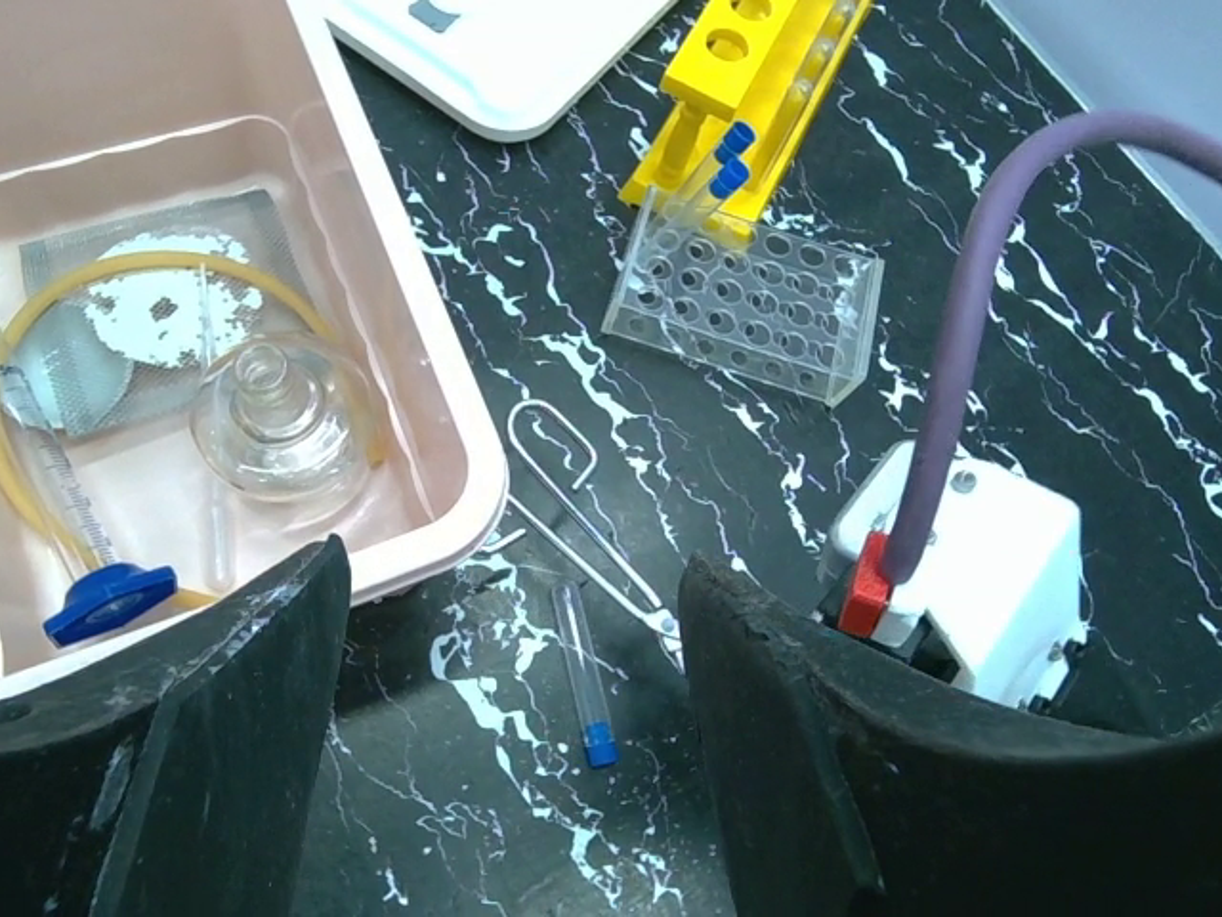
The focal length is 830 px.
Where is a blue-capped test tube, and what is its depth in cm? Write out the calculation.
Pixel: (566, 597)
Endpoints: (562, 584), (605, 766)
Apparent span = sqrt((605 - 562)^2 + (766 - 584)^2) = 187 px
True span: about 8.3 cm
Distance from the camera = focal length * true span / apparent span = 830 * 8.3 / 187 = 36.8 cm
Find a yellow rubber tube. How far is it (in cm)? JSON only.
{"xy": [144, 262], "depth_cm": 39.9}
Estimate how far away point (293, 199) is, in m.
0.430
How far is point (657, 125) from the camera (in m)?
0.494
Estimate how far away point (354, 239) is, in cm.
33.0
